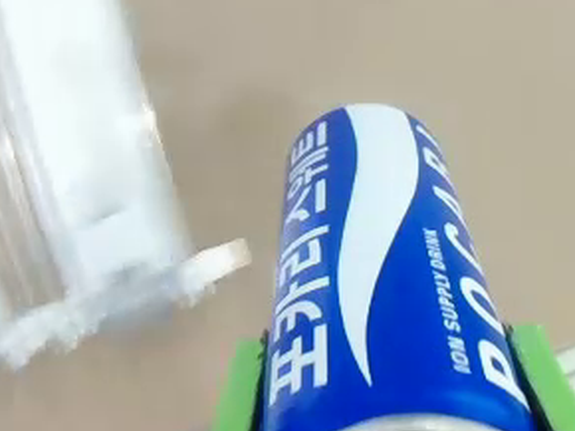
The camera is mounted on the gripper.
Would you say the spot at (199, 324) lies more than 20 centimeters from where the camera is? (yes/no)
Yes

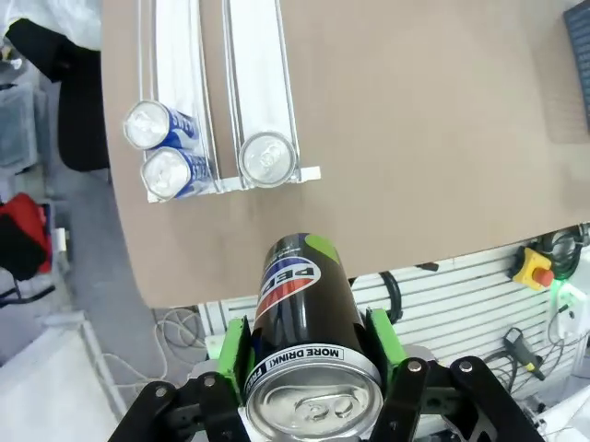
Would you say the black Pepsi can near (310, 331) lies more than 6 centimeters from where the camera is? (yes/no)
Yes

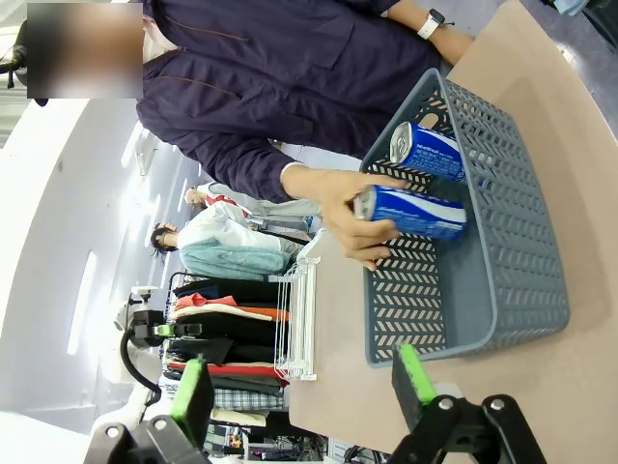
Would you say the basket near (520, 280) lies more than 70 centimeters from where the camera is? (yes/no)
No

